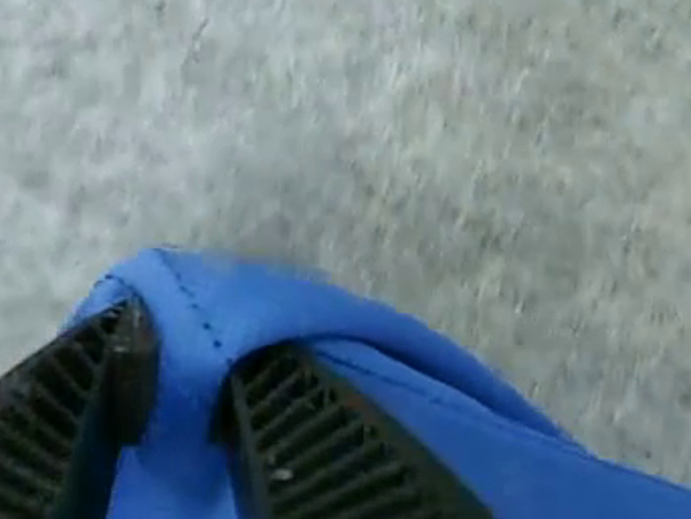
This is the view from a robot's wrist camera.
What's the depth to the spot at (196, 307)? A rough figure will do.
I'd say 5 inches.
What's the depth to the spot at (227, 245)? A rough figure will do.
I'd say 6 inches.
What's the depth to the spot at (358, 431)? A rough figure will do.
I'd say 4 inches.
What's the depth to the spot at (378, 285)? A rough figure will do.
I'd say 7 inches.
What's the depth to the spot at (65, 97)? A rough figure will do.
I'd say 6 inches.
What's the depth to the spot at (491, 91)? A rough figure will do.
I'd say 7 inches.
